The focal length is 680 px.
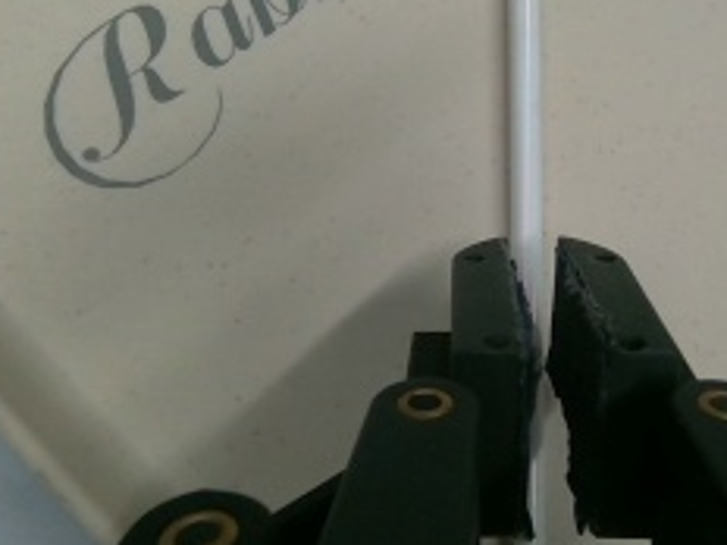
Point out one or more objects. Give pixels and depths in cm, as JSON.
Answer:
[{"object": "white chopstick", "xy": [524, 67], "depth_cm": 13.4}]

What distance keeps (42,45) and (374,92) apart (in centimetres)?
6.0

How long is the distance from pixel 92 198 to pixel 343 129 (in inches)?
1.75

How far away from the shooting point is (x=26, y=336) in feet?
0.376

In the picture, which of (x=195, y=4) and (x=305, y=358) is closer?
(x=305, y=358)

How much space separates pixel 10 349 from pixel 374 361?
5.5cm

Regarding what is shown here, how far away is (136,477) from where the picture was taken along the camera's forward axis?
10.7 centimetres

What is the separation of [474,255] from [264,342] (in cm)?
4.0

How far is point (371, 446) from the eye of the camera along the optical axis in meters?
0.065

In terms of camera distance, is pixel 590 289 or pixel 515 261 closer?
pixel 590 289

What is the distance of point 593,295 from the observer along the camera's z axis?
82mm

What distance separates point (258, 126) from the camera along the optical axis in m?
0.129

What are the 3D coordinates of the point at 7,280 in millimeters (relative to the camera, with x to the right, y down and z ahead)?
(-56, 1, 119)

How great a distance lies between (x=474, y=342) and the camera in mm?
76

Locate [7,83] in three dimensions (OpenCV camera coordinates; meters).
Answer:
(-0.062, -0.034, 0.130)

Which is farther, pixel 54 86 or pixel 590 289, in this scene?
pixel 54 86

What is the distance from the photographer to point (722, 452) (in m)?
0.058

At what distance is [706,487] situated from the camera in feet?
0.186
